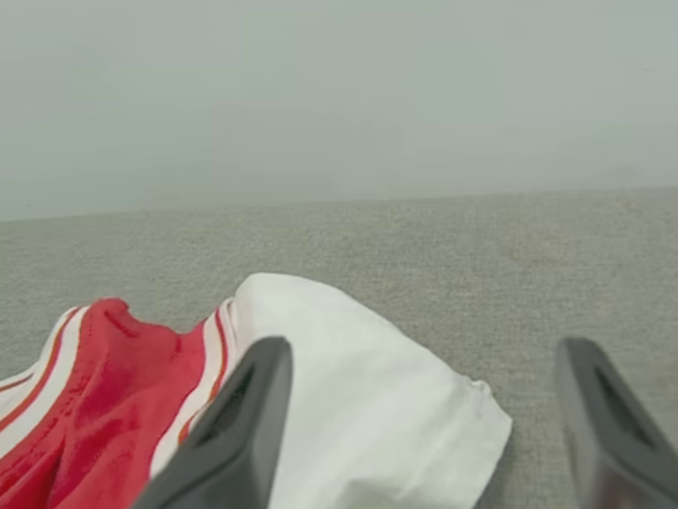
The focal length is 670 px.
| the pale wall located at (x=364, y=14) z distance from camera | 520 millimeters |
| the surface at (x=53, y=260) depth (from camera) | 387 millimeters |
| the pale wall located at (x=364, y=14) ↔ the surface at (x=37, y=278) distance | 306 millimeters |
| farther target (the surface at (x=37, y=278), the surface at (x=73, y=367)) | the surface at (x=37, y=278) |
| depth at the surface at (x=413, y=299) | 284 millimeters |
| the surface at (x=619, y=69) range from camera | 496 millimeters |
| the surface at (x=187, y=76) distance from lens | 573 millimeters |
